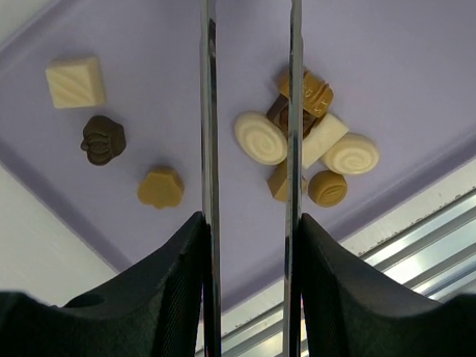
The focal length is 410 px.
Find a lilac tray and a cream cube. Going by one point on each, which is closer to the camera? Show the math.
Lilac tray: at (428, 44), depth ≈ 24.3 cm
Cream cube: at (74, 80), depth ≈ 22.1 cm
Compare the depths: 22.1 < 24.3
Closer: cream cube
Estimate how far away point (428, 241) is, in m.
0.302
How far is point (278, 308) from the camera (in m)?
0.318
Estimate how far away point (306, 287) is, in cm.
11.9
